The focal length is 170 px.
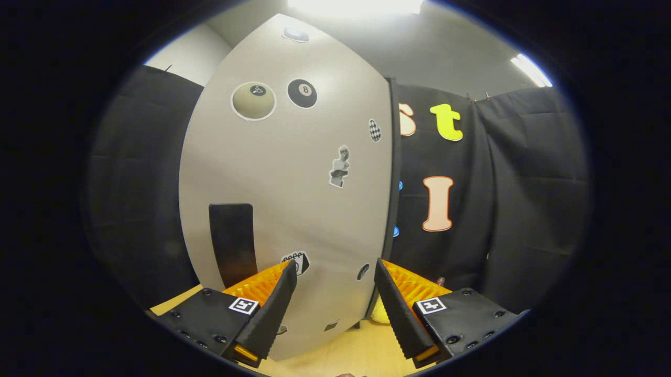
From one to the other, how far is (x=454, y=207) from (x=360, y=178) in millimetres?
689

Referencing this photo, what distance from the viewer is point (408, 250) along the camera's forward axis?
0.75 m

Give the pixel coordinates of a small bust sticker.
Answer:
(340,166)

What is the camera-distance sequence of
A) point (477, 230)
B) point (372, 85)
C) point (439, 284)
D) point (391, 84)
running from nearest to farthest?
point (372, 85)
point (391, 84)
point (439, 284)
point (477, 230)

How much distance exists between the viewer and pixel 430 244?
28.62 inches

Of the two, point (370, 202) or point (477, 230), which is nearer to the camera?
point (370, 202)

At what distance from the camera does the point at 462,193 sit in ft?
2.24

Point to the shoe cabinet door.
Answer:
(282, 173)

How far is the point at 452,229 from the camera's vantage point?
2.302 ft

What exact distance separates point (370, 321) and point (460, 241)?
23.97 inches

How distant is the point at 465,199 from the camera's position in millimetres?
678

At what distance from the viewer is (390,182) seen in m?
0.34

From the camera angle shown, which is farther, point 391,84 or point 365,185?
point 391,84

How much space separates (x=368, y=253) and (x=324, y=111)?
0.922 feet

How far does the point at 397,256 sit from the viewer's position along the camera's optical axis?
756 millimetres

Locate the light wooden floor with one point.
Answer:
(345, 351)

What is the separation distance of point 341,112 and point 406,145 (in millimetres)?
617

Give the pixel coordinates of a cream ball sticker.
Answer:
(254,100)

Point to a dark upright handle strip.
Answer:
[233,244]

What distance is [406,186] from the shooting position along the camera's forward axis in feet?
2.41

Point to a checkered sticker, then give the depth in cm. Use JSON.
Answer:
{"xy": [375, 130], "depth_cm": 27.7}

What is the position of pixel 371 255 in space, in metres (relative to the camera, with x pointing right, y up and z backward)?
(0.063, -0.138, -0.318)

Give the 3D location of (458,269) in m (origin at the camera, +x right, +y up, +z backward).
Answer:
(0.653, -0.468, -0.691)
